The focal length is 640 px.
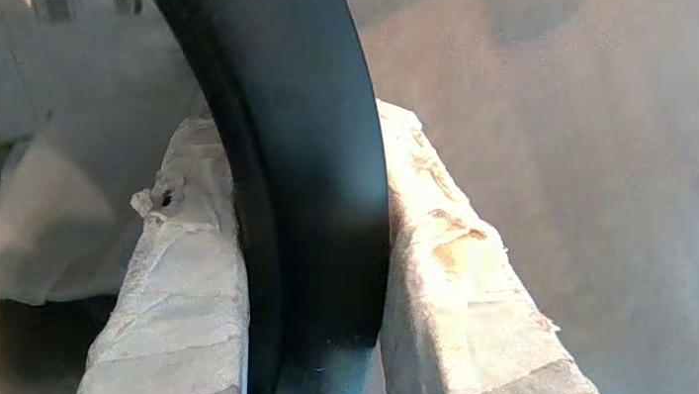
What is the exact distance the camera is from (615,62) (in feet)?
2.193

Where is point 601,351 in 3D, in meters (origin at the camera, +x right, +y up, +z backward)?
(0.297, -0.185, -0.834)

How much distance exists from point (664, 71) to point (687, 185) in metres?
0.144

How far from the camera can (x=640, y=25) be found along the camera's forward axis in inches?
25.78

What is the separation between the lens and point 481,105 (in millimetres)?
643

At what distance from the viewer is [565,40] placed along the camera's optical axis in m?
0.641

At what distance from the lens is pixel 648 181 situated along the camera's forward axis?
74.5cm

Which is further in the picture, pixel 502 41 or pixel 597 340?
pixel 597 340

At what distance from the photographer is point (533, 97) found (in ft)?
2.158

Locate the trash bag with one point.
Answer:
(49, 234)

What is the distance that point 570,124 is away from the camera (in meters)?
0.686

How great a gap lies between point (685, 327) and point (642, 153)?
0.835ft

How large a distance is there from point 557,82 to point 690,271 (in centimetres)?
31.6

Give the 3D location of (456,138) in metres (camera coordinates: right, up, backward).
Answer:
(0.102, 0.059, -0.649)

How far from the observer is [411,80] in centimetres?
60.8

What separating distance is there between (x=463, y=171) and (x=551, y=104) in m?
0.109
